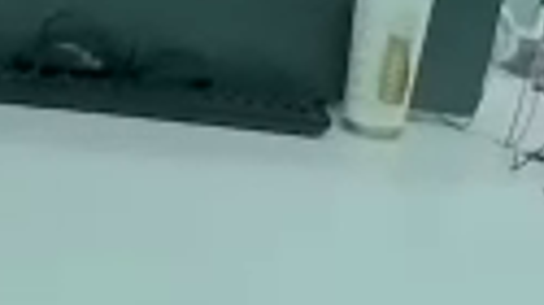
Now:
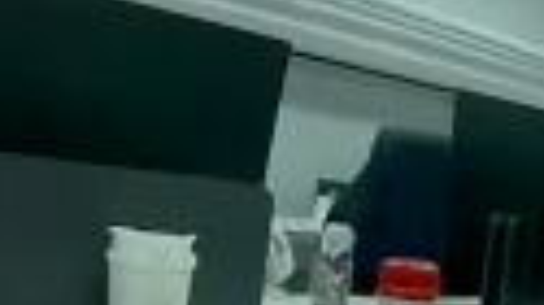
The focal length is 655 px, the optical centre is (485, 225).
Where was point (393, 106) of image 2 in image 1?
out of view
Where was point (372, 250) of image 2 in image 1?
out of view
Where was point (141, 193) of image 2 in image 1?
out of view
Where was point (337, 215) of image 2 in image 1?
out of view
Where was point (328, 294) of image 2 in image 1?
out of view
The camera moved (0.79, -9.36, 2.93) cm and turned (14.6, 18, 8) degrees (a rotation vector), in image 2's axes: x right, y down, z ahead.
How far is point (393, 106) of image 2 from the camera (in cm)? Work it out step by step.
In image 1: out of view, so can't triangulate
Depth ≈ 434.7 cm
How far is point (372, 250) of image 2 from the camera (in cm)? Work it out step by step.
In image 1: out of view, so can't triangulate
Depth ≈ 167.3 cm
